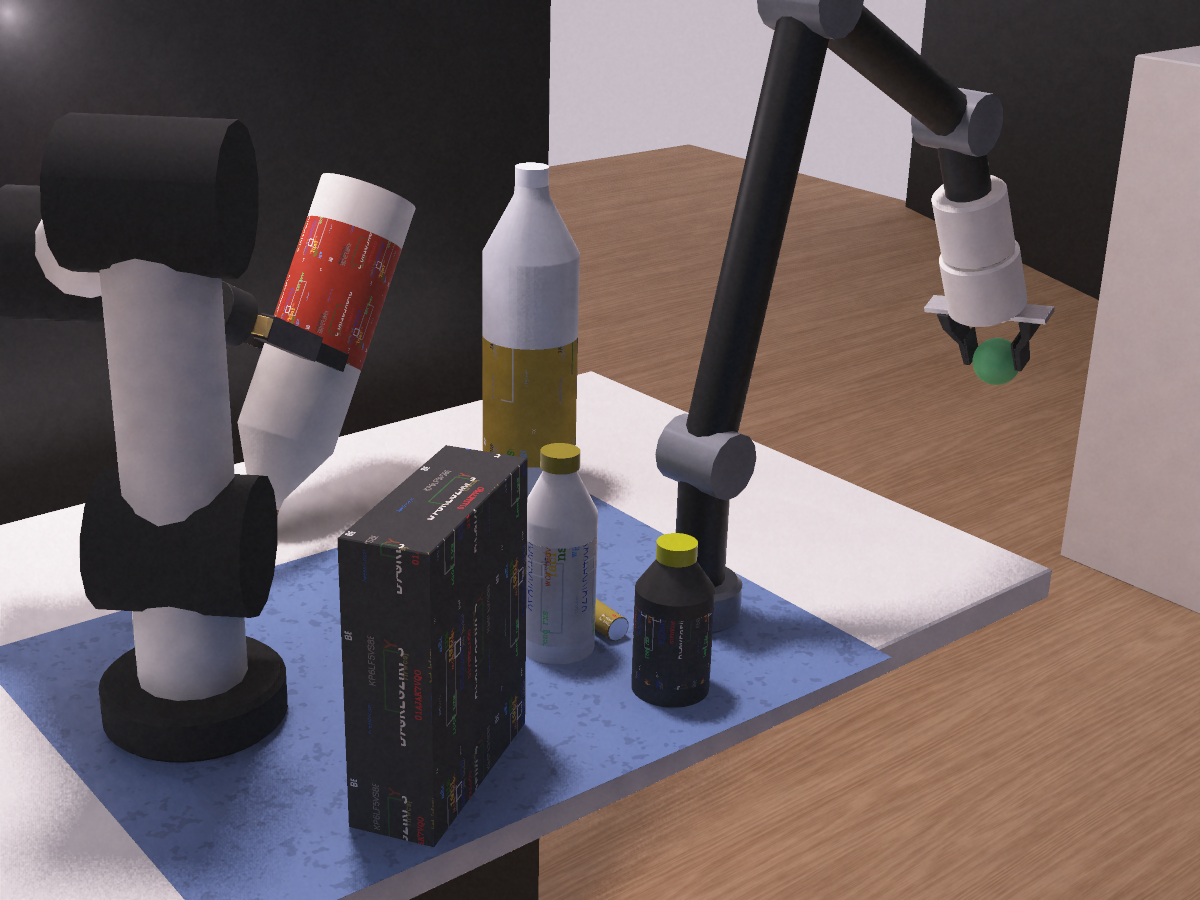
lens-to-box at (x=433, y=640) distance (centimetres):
97.7
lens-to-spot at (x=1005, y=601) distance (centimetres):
138.9
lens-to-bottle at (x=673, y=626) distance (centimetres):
116.8
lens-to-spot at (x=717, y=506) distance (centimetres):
126.8
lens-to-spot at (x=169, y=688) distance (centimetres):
111.7
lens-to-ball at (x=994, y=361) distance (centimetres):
152.9
